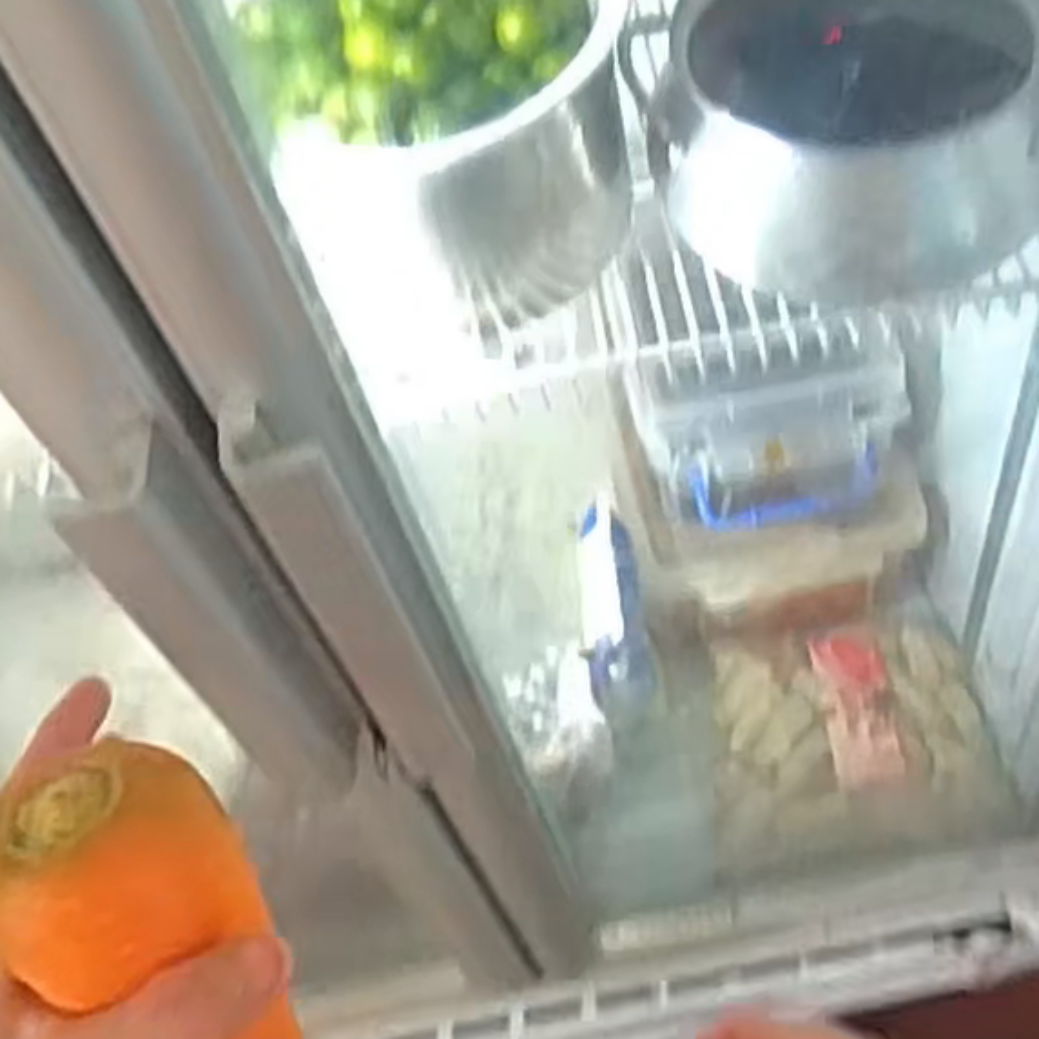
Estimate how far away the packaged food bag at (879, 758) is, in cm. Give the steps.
Edges: (716, 779), (995, 741)
Actual span ≈ 24.2 cm
Span in pixels = √((995 − 716)² + (779 − 741)²) = 282 px
Focal length ≈ 1260 px
Depth = focal length × actual span ÷ span in pixels = 1260 × 24.2 ÷ 282 = 108.1 cm
